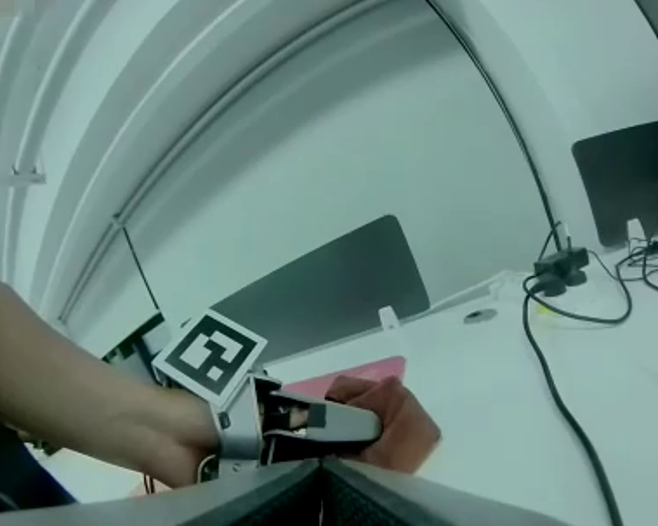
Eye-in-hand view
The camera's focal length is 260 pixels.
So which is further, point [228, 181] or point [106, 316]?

Point [106, 316]

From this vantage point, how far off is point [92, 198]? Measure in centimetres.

114 cm

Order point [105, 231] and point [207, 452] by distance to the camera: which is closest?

Point [207, 452]

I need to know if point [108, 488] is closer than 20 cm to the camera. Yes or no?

No

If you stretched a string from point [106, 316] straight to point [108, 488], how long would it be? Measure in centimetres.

171 cm

